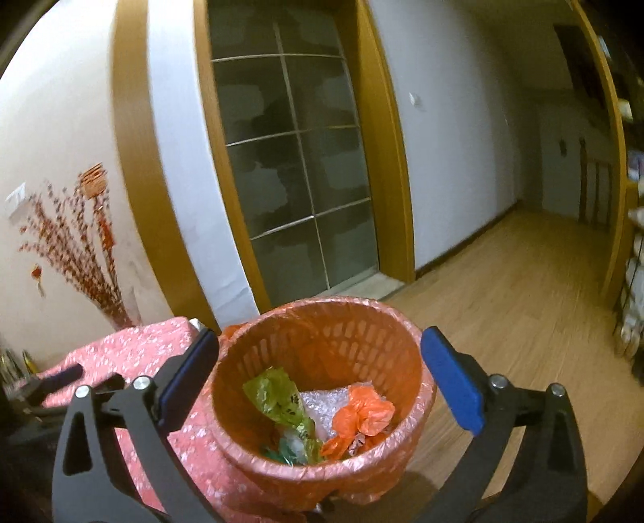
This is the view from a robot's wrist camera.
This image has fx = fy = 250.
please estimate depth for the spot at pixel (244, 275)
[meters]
1.011 m.

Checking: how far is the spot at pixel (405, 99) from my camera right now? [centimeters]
120.5 cm.

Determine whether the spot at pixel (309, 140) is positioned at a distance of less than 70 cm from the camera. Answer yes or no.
No.

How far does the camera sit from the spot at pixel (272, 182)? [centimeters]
125.9 cm.

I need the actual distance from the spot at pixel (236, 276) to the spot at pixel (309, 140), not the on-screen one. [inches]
33.9 in.

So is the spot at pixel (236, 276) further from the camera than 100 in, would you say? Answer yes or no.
No.

